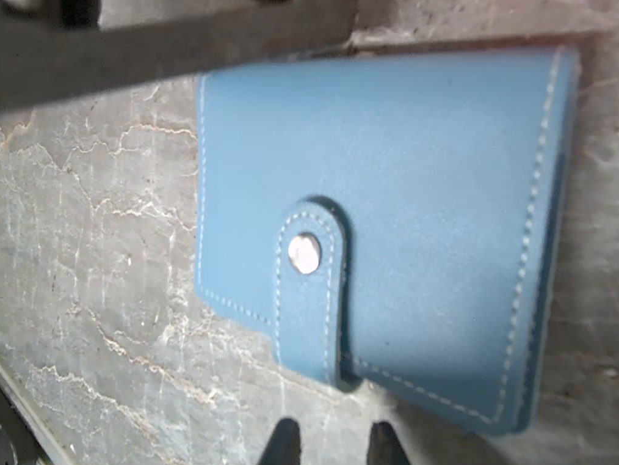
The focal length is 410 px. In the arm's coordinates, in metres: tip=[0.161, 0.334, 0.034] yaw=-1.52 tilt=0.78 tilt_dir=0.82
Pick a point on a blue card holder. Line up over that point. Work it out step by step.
Blue card holder: at (407, 156)
Spot straight below the gripper: (377, 404)
Offset right in the picture ≈ 0.020 m
Offset up in the picture ≈ 0.060 m
Picture right, in the arm's axes = (cos(yaw), sin(yaw)) = (cos(-1.52), sin(-1.52)) = (0.051, -0.999)
Picture up, in the arm's axes = (-sin(yaw), cos(yaw)) = (0.999, 0.051)
Move = offset right × picture right + offset up × picture up = 0.020 × (0.051, -0.999) + 0.060 × (0.999, 0.051) = (0.061, -0.017) m
Target = tip + move = (0.161, 0.334) + (0.061, -0.017) = (0.222, 0.317) m
Distance to move = √(0.061² + (-0.017)²) = 0.063 m
Lined up before moving (within 0.02 m)? 0.063 ≥ 0.02, so no
